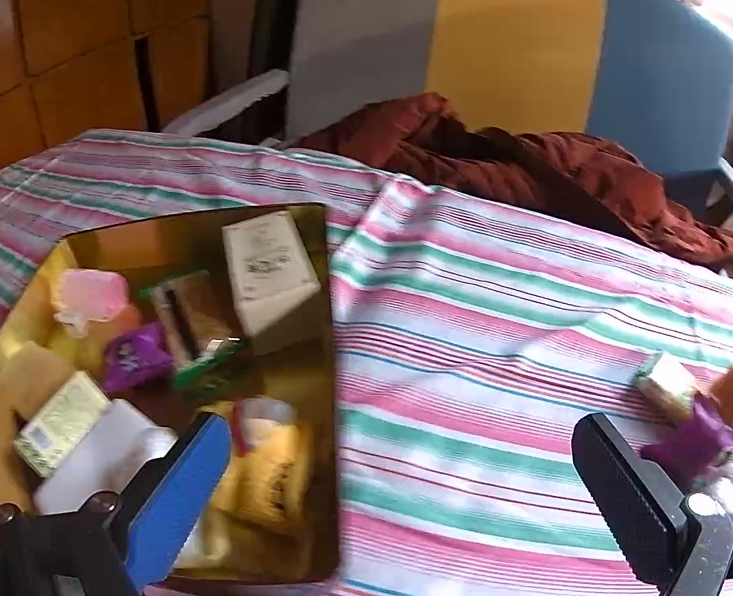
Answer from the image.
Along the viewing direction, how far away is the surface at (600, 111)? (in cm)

74.1 cm.

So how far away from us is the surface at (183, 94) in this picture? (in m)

1.195 m.

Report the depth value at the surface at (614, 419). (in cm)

24.6 cm.

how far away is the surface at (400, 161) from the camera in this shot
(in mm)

569 mm.

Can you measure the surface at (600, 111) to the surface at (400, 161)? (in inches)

21.6 in.

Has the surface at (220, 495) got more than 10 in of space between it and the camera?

No.

